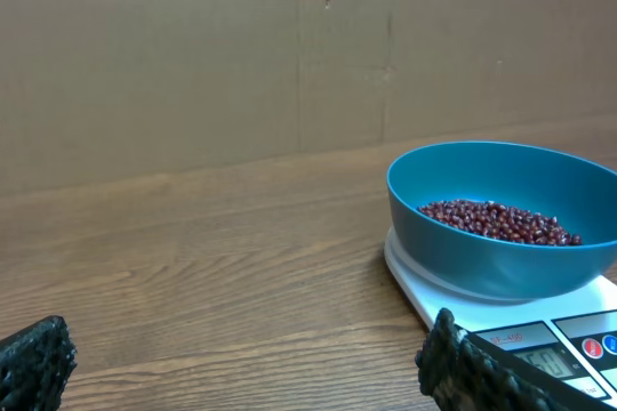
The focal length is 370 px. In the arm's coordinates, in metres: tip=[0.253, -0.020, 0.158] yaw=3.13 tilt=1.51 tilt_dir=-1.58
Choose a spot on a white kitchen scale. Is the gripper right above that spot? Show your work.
White kitchen scale: at (558, 330)
Going straight down, the gripper lands: below the image
Error right in the image ≈ 0.206 m
Error up in the image ≈ 0.116 m
Image right, in the arm's axes = (cos(yaw), sin(yaw)) = (cos(3.13), sin(3.13)) = (-1.000, 0.012)
Image up, in the arm's axes = (-sin(yaw), cos(yaw)) = (-0.012, -1.000)
Move = error right × image right + error up × image up = 0.206 × (-1.000, 0.012) + 0.116 × (-0.012, -1.000) = (-0.207, -0.114) m
Target = tip + move = (0.253, -0.020) + (-0.207, -0.114) = (0.046, -0.134) m
Length of the move = √((-0.207)² + (-0.114)²) = 0.236 m
Lined up (within 0.02 m)? 0.236 ≥ 0.02, so no
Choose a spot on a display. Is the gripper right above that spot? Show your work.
Display: at (541, 357)
Going straight down, the gripper lands: below the image
Error right in the image ≈ 0.182 m
Error up in the image ≈ 0.098 m
Image right, in the arm's axes = (cos(yaw), sin(yaw)) = (cos(3.13), sin(3.13)) = (-1.000, 0.012)
Image up, in the arm's axes = (-sin(yaw), cos(yaw)) = (-0.012, -1.000)
Move = error right × image right + error up × image up = 0.182 × (-1.000, 0.012) + 0.098 × (-0.012, -1.000) = (-0.183, -0.096) m
Target = tip + move = (0.253, -0.020) + (-0.183, -0.096) = (0.070, -0.116) m
Length of the move = √((-0.183)² + (-0.096)²) = 0.207 m
Lined up (within 0.02 m)? 0.207 ≥ 0.02, so no
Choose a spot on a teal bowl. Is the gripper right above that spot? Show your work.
Teal bowl: at (535, 178)
Going straight down, the gripper lands: below the image
Error right in the image ≈ 0.247 m
Error up in the image ≈ 0.233 m
Image right, in the arm's axes = (cos(yaw), sin(yaw)) = (cos(3.13), sin(3.13)) = (-1.000, 0.012)
Image up, in the arm's axes = (-sin(yaw), cos(yaw)) = (-0.012, -1.000)
Move = error right × image right + error up × image up = 0.247 × (-1.000, 0.012) + 0.233 × (-0.012, -1.000) = (-0.250, -0.230) m
Target = tip + move = (0.253, -0.020) + (-0.250, -0.230) = (0.003, -0.250) m
Length of the move = √((-0.250)² + (-0.230)²) = 0.340 m
Lined up (within 0.02 m)? 0.340 ≥ 0.02, so no
